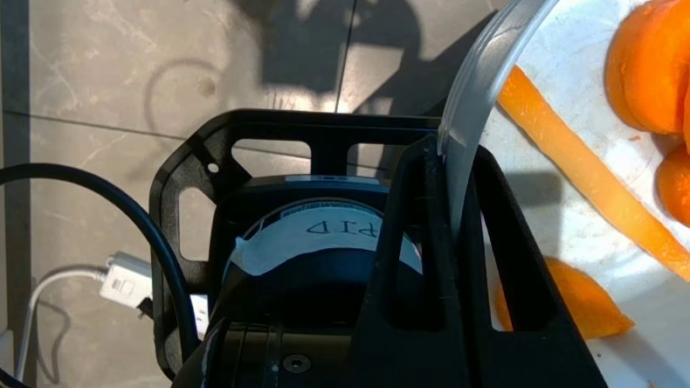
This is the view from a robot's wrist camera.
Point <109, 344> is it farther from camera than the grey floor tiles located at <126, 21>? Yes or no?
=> yes
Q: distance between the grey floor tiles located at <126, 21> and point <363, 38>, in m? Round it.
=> 0.27 meters
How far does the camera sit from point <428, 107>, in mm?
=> 716 millimeters
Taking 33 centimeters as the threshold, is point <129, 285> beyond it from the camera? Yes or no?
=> yes
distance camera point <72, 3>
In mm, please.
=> 646 millimeters
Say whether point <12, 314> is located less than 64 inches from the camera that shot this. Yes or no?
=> yes
